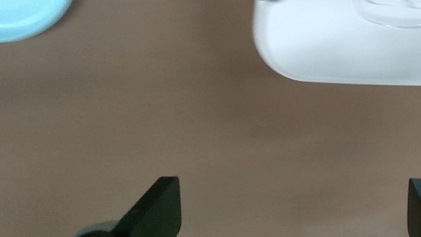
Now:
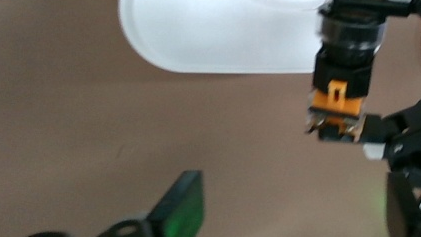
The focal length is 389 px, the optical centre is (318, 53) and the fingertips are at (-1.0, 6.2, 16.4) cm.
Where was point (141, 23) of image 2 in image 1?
[271, 42]
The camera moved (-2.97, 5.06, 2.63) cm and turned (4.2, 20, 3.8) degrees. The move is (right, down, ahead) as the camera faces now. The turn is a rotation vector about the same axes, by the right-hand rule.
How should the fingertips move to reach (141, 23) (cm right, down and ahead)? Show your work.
In image 1: (271, 42)
Lens distortion: small
With the camera's turn undone = (271, 42) rotated by (-4.2, -20, -3.8) degrees = (121, 80)
Parallax in y = 80 - 23 = 57 px
Pixels from centre = 80 - 53 = 27 px
Depth = (focal length × move down - pixels from centre × move ahead) / parallax = (389 × 5.06 - 27 × 2.63) / 57 = (1968.34 - 71.01) / 57 = 1897.33 / 57 = 33.3 cm
Right of the camera = (x - centre x) × depth / focal length = (141 - 318) × 33.3 / 389 = -15.2 cm
Down from the camera = (y - centre y) × depth / focal length = (23 - 53) × 33.3 / 389 = -2.6 cm
From the fingertips = (right, down, depth) - fingertips = (-15.2, -2.6, 33.3) - (-1.0, 6.2, 16.4) = (-14.2, -8.8, 16.9) cm
Between the fingers? no
